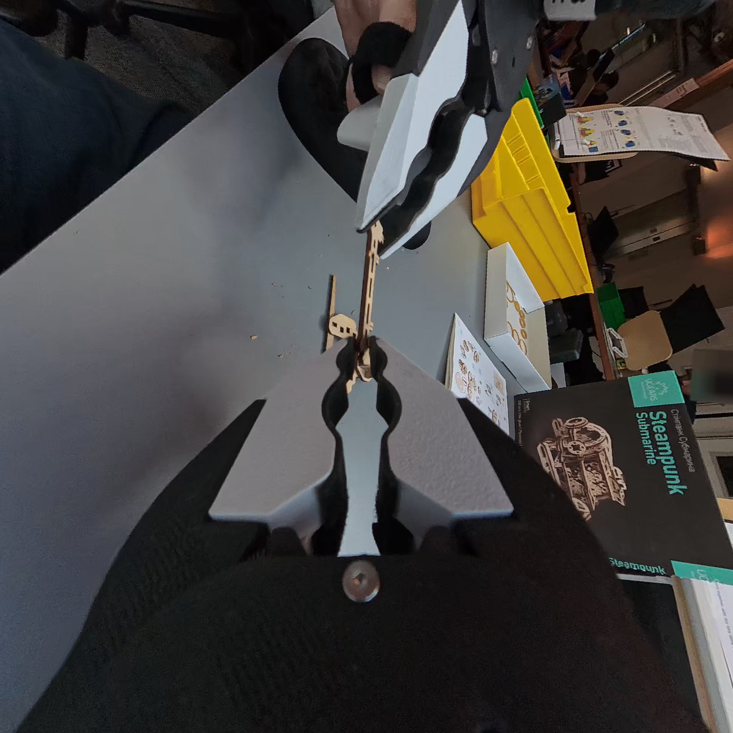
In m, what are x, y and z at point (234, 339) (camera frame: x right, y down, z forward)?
(-0.071, -0.014, 0.166)

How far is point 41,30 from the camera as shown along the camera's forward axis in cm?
70.1

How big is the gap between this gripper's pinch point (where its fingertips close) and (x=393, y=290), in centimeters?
14.7

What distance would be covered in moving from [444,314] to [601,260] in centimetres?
258.7

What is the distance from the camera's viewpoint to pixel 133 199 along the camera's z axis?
145 mm

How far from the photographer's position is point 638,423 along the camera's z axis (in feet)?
1.092

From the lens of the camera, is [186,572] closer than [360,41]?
Yes

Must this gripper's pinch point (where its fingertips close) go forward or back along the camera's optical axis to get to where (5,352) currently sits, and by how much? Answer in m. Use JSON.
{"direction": "back", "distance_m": 0.047}

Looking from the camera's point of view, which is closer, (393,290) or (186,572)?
(186,572)

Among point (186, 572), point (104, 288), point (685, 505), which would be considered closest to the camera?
point (186, 572)

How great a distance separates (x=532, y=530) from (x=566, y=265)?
59.2cm

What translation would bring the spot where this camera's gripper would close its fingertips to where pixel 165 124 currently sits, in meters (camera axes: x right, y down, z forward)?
(-0.178, -0.202, 0.121)

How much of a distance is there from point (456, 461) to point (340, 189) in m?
0.258

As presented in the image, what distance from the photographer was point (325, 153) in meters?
0.242

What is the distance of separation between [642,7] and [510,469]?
215mm

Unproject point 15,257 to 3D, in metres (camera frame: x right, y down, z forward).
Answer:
(-0.253, -0.079, 0.222)

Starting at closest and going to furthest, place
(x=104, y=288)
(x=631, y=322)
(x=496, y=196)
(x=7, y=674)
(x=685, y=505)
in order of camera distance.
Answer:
(x=7, y=674) → (x=104, y=288) → (x=685, y=505) → (x=496, y=196) → (x=631, y=322)

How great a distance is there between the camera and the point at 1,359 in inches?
4.13

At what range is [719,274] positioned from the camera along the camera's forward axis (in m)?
4.871

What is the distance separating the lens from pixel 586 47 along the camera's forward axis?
4531 millimetres

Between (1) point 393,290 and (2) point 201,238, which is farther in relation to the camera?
(1) point 393,290

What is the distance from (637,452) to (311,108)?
438mm

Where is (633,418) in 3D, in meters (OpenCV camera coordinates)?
(0.293, 0.057, 0.338)

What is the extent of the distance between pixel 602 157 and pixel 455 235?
88.7 cm

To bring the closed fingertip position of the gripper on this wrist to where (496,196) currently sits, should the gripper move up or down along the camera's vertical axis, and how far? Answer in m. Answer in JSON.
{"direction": "up", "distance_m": 0.227}

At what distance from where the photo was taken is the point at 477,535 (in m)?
0.060

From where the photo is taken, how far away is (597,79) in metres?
3.168
